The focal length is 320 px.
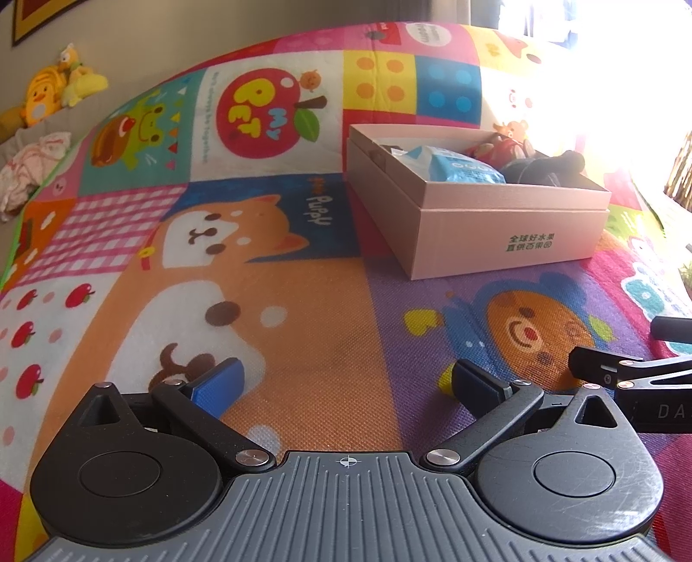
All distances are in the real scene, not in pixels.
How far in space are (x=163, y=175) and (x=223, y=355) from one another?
0.33 m

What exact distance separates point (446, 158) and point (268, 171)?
24.3cm

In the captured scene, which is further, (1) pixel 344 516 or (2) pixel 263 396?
(2) pixel 263 396

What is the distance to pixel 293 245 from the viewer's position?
0.820ft

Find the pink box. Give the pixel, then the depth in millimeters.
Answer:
(506,236), 203 millimeters

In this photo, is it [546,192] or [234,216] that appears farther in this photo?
[234,216]

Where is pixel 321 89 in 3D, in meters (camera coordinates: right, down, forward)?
(-0.032, -0.254, 0.365)

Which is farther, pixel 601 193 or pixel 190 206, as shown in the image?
pixel 190 206

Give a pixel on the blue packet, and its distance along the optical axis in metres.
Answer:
(463, 167), 0.213 metres

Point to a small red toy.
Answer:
(498, 149)

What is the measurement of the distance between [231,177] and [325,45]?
0.23 meters

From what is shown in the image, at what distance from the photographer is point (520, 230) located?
20.2 centimetres

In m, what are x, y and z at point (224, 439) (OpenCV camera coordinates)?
(-0.029, 0.036, 0.066)

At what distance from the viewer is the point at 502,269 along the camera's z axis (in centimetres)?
22.5

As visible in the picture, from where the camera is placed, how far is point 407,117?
1.271ft

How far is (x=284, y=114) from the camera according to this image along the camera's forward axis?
370mm

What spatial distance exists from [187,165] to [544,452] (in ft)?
1.47

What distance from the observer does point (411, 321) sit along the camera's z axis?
0.18 meters

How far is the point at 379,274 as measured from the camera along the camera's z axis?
0.22 metres

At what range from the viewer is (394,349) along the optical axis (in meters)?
0.17
